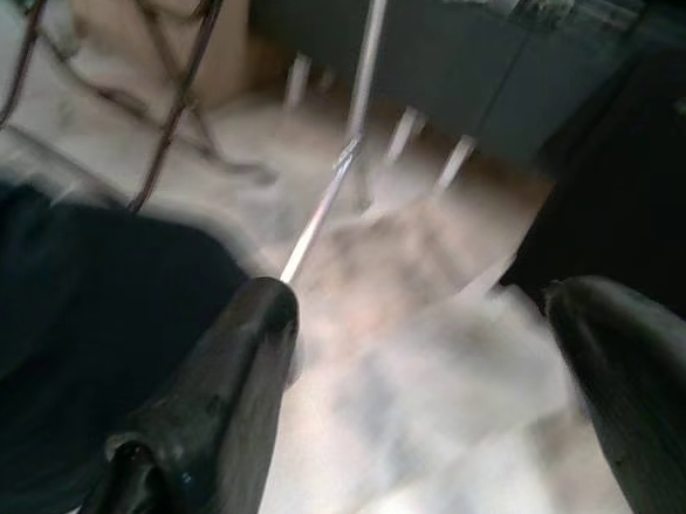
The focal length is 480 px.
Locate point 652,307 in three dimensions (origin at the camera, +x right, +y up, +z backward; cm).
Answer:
(5.3, -0.9, -8.0)

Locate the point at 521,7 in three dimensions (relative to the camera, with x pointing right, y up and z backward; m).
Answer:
(0.439, 0.612, -1.152)

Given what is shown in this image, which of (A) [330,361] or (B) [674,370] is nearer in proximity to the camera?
(B) [674,370]

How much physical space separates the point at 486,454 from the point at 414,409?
0.536 ft

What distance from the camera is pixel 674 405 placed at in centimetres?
6.6

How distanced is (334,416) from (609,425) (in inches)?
34.12

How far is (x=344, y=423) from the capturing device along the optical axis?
35.26 inches

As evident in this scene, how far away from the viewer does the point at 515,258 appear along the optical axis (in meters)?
0.963

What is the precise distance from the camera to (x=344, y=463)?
2.778 ft

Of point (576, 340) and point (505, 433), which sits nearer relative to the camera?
point (576, 340)

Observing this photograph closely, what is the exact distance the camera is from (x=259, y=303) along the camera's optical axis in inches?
3.35

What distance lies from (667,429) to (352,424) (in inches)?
34.78

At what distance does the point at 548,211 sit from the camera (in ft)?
2.862

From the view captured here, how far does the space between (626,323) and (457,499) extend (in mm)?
899

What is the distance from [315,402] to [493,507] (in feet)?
1.248

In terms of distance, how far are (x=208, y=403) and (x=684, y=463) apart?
6.6 centimetres

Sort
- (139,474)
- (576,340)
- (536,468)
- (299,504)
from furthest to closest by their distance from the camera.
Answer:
1. (536,468)
2. (299,504)
3. (576,340)
4. (139,474)

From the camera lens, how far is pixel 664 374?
68 millimetres

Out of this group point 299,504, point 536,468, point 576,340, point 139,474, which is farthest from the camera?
point 536,468

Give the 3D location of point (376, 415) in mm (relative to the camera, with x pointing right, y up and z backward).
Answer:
(66, -313, -922)

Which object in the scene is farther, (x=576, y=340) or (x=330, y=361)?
(x=330, y=361)

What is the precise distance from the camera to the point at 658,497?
7.0 cm

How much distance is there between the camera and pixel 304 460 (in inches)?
32.84
